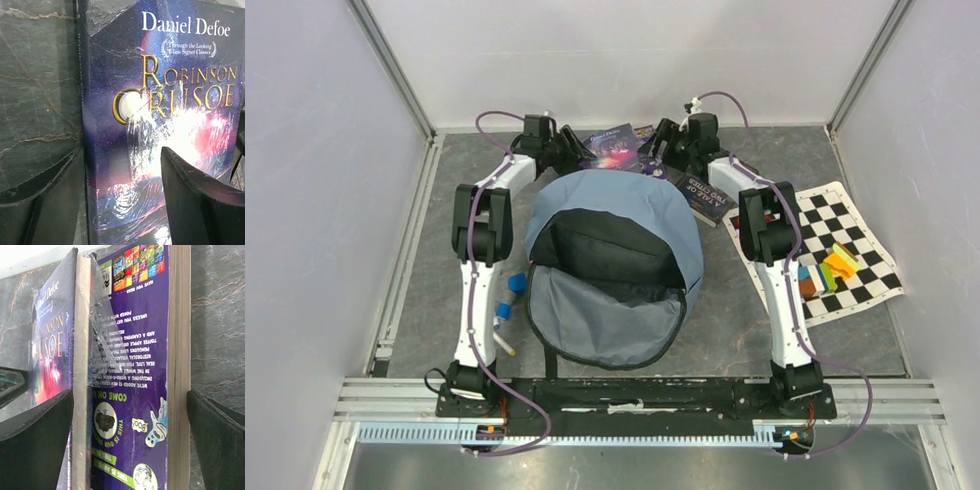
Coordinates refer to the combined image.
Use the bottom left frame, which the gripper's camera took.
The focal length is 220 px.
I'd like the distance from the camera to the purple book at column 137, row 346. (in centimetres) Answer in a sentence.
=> Its depth is about 14.9 cm.
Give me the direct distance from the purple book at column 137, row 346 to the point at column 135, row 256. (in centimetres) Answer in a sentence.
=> They're about 6.5 cm apart.
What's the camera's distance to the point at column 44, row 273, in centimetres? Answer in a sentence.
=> I'd say 30.0 cm.
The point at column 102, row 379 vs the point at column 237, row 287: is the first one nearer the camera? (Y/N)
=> N.
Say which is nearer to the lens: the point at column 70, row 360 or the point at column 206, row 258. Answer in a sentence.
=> The point at column 206, row 258 is nearer the lens.
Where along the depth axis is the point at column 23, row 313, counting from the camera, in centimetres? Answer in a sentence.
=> That's 34.4 cm.
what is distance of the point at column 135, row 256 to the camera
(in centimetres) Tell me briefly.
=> About 15.6 cm from the camera.
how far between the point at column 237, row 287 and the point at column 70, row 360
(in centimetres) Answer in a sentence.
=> My estimate is 12.5 cm.
